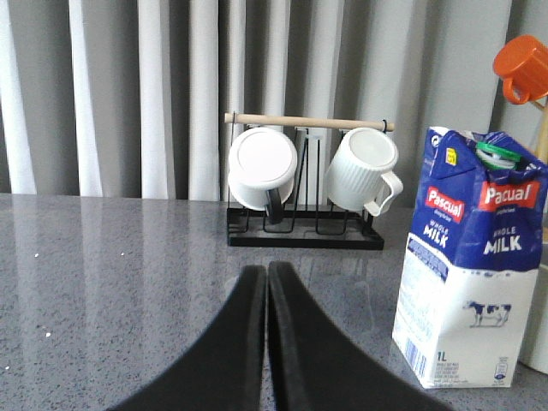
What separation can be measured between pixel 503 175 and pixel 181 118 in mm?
564

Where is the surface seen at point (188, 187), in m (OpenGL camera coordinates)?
(-0.156, 0.002, -0.771)

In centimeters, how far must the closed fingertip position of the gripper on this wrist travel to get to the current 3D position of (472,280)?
22.8

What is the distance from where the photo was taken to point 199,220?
2.162ft

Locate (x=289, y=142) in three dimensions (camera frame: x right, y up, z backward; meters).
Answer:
(0.020, 0.057, -0.525)

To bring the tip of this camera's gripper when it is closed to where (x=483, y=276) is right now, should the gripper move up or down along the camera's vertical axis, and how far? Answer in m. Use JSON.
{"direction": "down", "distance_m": 0.027}

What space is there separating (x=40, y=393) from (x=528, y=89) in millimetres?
653

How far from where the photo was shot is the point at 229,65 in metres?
0.697

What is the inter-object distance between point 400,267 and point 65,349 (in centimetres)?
38.9

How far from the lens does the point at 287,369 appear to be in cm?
6.7

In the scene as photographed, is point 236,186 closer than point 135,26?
Yes

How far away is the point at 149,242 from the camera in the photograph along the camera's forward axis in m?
0.569

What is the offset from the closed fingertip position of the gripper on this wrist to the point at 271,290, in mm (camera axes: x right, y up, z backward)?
(0, 10, 21)

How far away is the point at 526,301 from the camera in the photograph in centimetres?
30.8

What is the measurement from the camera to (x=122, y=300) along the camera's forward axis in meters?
0.429

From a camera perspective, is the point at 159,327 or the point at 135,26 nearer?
the point at 159,327

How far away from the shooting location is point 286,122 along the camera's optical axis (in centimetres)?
59.0

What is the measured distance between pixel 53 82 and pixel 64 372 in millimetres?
542

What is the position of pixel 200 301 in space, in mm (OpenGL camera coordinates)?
(-75, -116, -434)

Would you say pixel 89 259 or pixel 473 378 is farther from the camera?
pixel 89 259

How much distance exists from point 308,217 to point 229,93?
24.6 cm

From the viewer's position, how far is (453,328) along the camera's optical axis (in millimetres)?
313

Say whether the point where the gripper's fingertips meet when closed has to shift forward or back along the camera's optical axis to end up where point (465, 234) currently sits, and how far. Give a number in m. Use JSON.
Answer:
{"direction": "forward", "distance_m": 0.176}

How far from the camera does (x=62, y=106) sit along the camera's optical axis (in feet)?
2.399

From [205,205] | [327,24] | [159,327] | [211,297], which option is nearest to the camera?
[159,327]

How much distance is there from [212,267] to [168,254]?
66mm

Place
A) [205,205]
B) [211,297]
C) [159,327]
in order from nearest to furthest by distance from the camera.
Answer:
[159,327], [211,297], [205,205]
